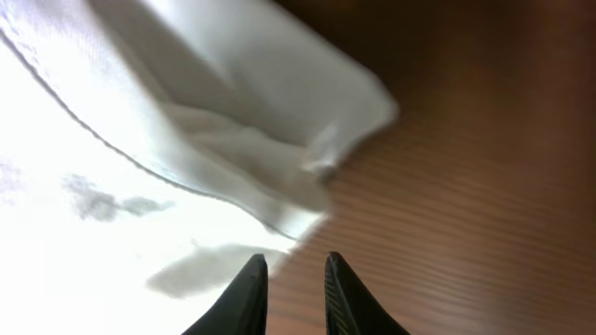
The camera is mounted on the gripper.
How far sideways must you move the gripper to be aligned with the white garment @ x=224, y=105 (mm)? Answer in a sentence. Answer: The side offset from the fingertips to the white garment @ x=224, y=105 works out to 25 mm left.
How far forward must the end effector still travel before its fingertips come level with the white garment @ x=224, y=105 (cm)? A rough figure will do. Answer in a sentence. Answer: The approach-axis offset between the TCP and the white garment @ x=224, y=105 is 3 cm.
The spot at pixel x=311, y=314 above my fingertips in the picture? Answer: No.
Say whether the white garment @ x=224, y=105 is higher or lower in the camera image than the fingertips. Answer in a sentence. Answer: The white garment @ x=224, y=105 is higher in the camera image.
